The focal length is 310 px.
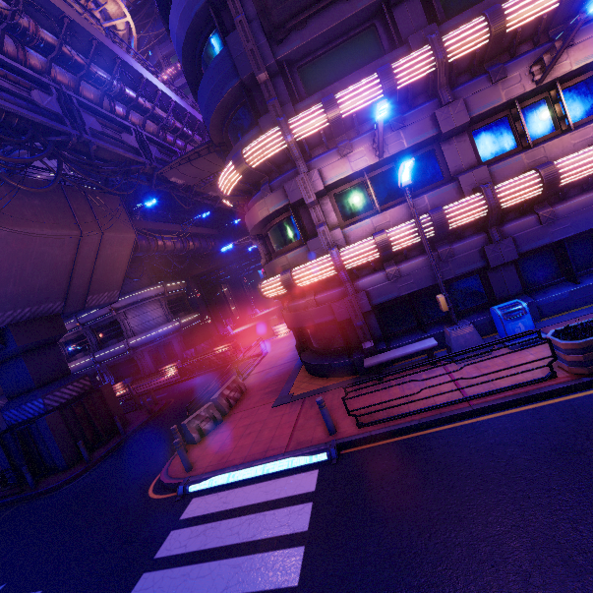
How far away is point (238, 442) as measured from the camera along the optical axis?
417 inches

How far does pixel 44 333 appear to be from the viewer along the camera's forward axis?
645 inches

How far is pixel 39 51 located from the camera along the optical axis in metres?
14.4

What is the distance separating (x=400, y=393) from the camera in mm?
9531

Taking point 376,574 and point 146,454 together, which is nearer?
point 376,574

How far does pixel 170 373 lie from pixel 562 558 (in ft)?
101

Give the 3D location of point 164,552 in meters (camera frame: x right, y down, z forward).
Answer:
(-3.00, 5.80, 7.13)

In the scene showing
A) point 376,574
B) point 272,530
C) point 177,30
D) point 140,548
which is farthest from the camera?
point 177,30

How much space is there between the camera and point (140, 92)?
60.5ft

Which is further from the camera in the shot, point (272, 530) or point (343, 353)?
point (343, 353)

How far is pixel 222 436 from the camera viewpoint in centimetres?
1156

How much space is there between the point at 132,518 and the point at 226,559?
4406 millimetres

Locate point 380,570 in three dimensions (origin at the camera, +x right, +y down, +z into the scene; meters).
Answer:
(1.29, 4.24, 4.91)

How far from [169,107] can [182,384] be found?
2011cm

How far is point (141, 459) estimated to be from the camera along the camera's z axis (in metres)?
12.9

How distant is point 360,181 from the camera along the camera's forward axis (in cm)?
1162

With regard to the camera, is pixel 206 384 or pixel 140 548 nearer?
pixel 140 548

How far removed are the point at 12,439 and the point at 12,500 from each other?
2904mm

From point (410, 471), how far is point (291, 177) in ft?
32.1

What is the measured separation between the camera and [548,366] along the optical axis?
745 centimetres

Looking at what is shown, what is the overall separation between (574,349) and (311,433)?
22.3 ft

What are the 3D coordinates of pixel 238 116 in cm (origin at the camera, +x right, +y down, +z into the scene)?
(-236, -729, 1267)

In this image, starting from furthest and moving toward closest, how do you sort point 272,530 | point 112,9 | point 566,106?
point 112,9 → point 566,106 → point 272,530
